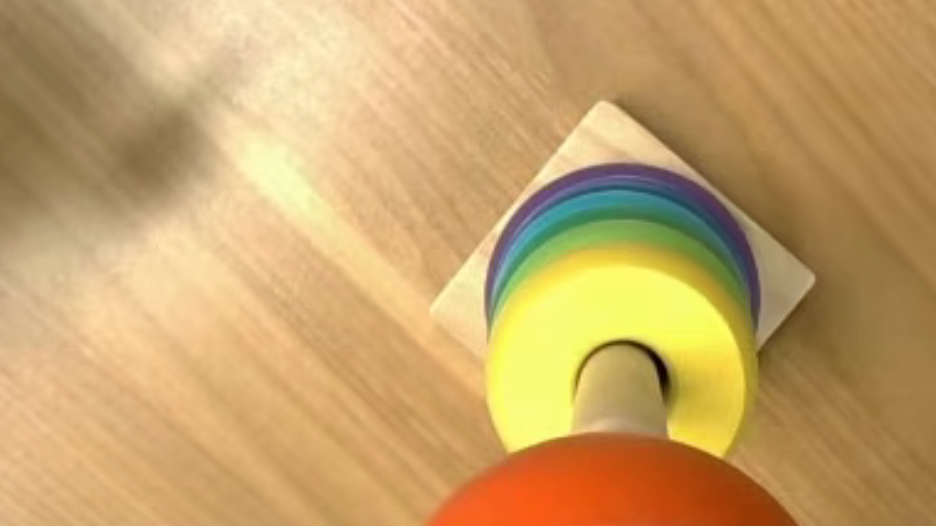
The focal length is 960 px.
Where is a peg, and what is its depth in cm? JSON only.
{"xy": [621, 396], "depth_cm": 14.3}
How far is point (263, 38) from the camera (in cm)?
29.2
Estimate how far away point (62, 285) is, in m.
0.304
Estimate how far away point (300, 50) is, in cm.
29.3
